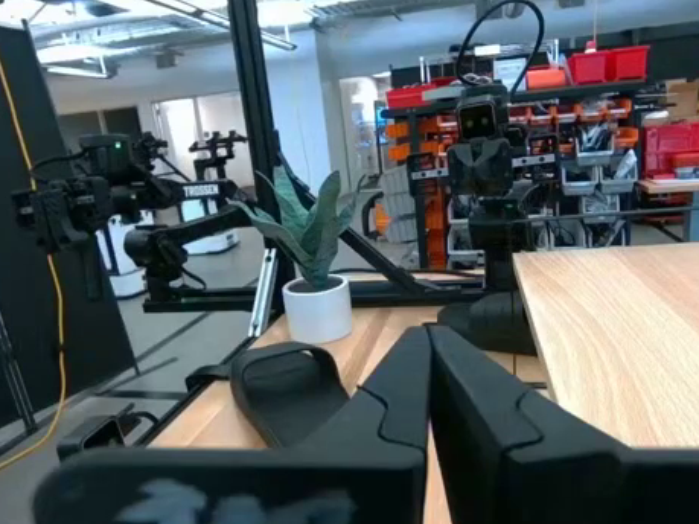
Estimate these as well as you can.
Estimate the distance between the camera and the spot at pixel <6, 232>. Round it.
2.1 m
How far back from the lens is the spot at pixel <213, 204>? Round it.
1.0 m
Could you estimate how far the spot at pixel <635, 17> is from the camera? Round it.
3.5 m
